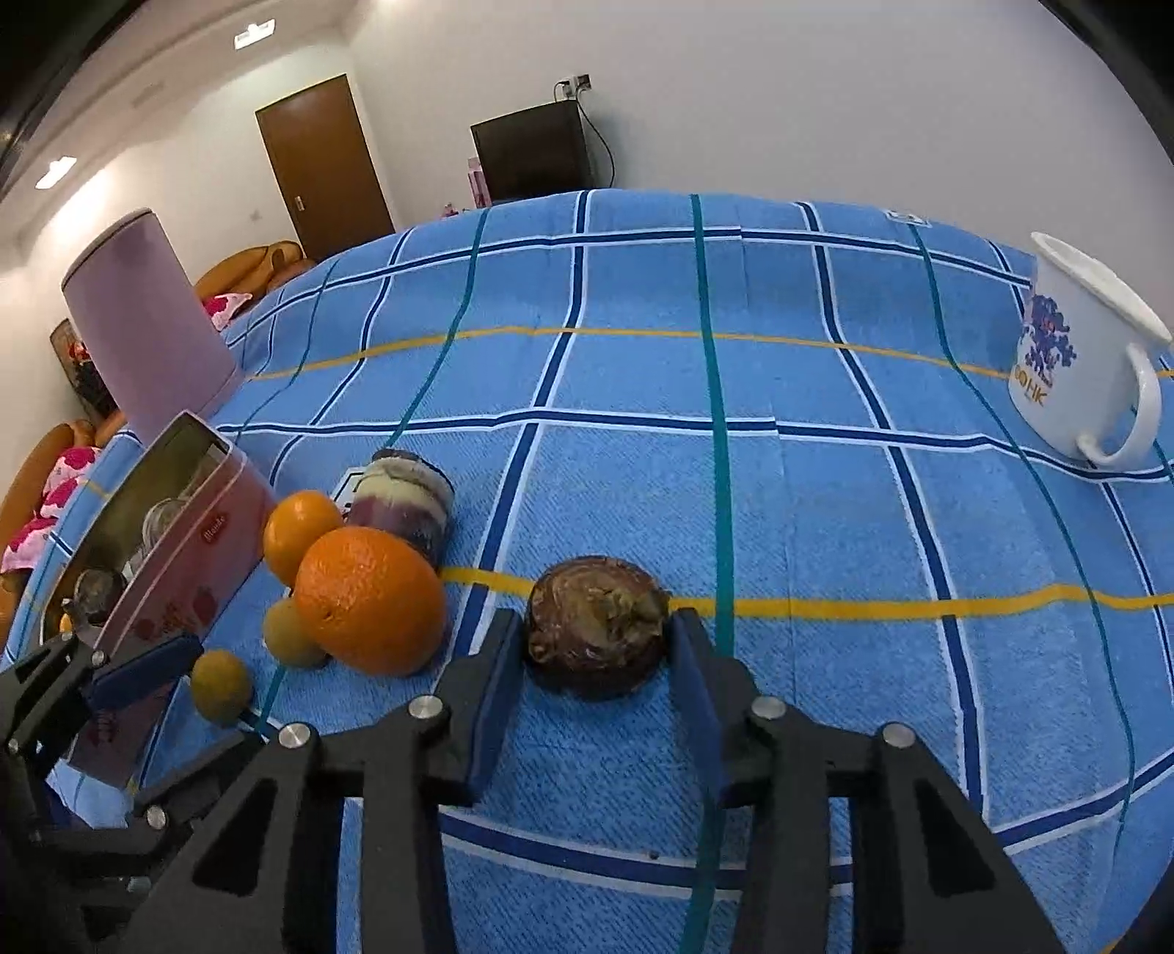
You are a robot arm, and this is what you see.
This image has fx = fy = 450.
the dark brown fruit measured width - 35 mm
